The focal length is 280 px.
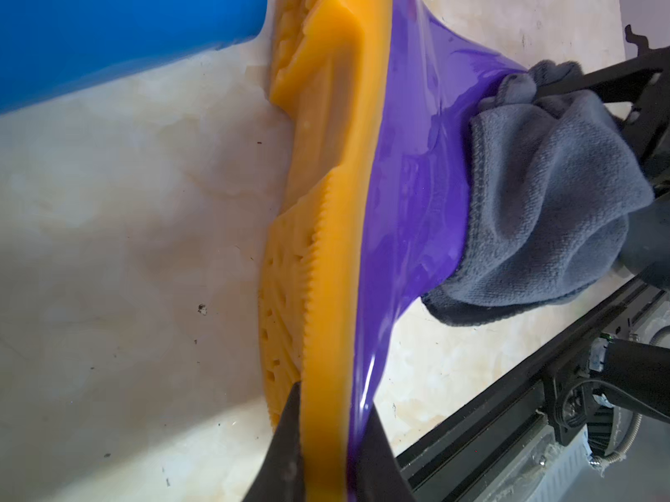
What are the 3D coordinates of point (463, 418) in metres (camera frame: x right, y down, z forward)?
(0.095, 0.117, 0.218)

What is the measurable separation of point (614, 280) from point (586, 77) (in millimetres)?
305

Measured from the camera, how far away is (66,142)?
0.330 feet

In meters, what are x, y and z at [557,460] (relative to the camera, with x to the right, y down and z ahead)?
(0.208, 0.184, 0.280)

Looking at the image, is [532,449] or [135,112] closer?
[135,112]

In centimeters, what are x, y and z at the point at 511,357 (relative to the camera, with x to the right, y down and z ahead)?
(15.3, 8.6, 25.4)

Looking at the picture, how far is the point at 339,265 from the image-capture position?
6.2 centimetres

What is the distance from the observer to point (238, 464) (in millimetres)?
133

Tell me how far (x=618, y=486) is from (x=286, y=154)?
51.3cm

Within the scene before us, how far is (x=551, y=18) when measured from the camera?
1.011 feet

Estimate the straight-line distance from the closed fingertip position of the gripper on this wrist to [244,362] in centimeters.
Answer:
5.5

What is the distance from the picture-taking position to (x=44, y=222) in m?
0.098

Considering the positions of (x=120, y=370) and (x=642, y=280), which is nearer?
(x=120, y=370)

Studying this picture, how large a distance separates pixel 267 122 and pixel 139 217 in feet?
0.239

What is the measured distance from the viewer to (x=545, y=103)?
173mm

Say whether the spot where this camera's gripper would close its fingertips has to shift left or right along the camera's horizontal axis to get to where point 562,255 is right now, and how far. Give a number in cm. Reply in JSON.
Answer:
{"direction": "right", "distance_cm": 12.1}

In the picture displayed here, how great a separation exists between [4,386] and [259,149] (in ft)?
0.418

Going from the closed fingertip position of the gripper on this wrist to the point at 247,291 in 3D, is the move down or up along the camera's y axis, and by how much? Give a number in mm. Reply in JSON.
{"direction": "up", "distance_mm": 29}

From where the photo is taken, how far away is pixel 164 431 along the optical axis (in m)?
0.118

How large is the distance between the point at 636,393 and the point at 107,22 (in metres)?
0.438

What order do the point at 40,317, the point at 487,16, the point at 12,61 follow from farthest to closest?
the point at 487,16, the point at 40,317, the point at 12,61

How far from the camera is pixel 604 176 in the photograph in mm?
146

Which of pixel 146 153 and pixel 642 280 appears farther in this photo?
pixel 642 280

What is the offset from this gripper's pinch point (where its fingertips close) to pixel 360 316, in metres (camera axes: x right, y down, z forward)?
(0.010, -0.034, -0.033)

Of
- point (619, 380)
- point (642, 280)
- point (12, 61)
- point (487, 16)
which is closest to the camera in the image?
point (12, 61)

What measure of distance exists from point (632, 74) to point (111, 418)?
0.307m

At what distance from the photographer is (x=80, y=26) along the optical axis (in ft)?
0.265
